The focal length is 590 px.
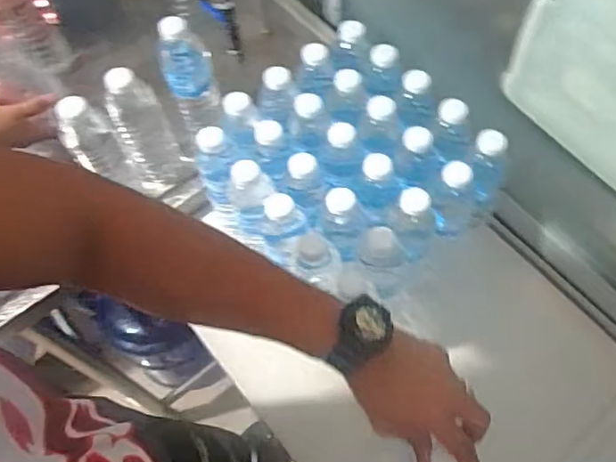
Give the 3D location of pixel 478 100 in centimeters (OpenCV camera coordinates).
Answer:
(24.6, -18.9, 83.5)

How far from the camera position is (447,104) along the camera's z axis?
72.0 cm

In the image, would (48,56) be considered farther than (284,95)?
Yes

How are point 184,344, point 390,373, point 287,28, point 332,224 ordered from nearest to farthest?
1. point 390,373
2. point 332,224
3. point 287,28
4. point 184,344

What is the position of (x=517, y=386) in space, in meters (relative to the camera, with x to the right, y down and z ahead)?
(0.270, 0.201, 0.747)

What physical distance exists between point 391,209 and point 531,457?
0.35 metres

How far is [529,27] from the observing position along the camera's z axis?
587mm

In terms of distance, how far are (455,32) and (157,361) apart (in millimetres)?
1022

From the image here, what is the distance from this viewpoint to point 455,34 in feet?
2.72

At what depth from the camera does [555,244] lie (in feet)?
2.49

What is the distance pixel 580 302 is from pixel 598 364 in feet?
0.27

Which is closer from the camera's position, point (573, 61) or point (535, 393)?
point (573, 61)

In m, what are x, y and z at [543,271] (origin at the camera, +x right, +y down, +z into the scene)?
(0.318, 0.054, 0.778)

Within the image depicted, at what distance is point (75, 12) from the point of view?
1122 millimetres

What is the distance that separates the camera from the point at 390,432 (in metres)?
0.52

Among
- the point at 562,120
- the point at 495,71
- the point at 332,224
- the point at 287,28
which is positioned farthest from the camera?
the point at 287,28

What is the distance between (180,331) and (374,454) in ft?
2.37

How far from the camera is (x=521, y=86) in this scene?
0.64 metres

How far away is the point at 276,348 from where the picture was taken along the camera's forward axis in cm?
144.2

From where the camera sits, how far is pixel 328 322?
50.9 cm

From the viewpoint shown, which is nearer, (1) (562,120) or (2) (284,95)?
(1) (562,120)

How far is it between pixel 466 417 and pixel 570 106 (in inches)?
13.27
